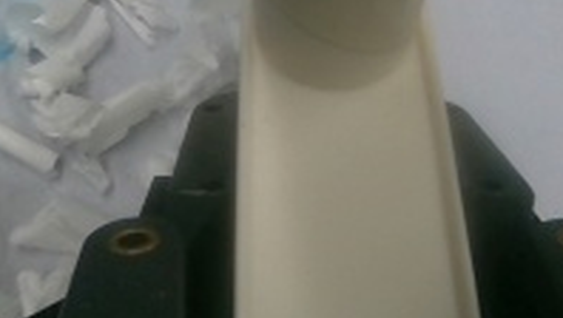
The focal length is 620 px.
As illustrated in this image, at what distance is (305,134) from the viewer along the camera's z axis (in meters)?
0.088

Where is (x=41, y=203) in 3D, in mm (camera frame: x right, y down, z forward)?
(-57, 10, 146)

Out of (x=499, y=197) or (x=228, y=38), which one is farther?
(x=228, y=38)

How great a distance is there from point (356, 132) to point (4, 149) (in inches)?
3.90

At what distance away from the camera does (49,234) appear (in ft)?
0.468

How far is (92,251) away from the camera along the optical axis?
2.81 inches

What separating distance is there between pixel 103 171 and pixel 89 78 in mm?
28

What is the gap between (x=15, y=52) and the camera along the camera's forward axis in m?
0.163

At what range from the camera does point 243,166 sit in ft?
0.278

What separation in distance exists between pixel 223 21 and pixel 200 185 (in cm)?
11.2

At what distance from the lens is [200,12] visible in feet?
0.613

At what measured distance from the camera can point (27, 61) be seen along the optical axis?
0.535 feet

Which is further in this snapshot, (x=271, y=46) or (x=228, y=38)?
(x=228, y=38)

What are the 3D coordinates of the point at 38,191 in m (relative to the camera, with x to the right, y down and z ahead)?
(-0.058, 0.008, 0.147)

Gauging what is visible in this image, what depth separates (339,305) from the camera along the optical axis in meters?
0.073

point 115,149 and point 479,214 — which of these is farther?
point 115,149
